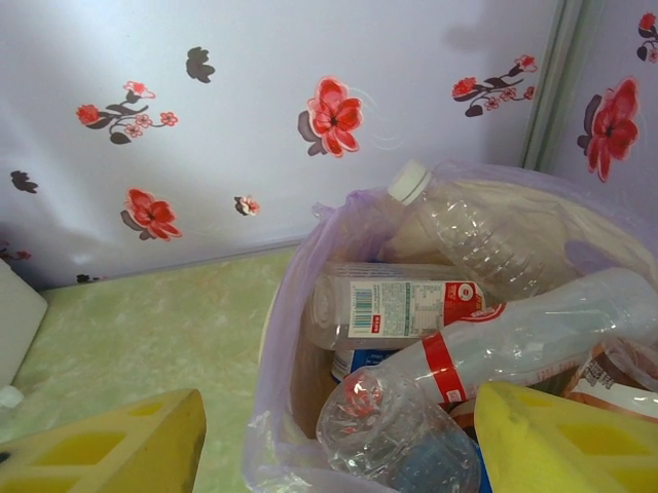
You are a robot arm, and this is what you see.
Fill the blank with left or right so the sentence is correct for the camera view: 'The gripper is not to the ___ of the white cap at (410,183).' Right
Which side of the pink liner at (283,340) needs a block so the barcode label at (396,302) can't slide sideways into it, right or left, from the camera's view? Right
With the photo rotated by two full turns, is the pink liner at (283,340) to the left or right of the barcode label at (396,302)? Left
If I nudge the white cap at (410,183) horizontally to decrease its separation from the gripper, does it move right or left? Left
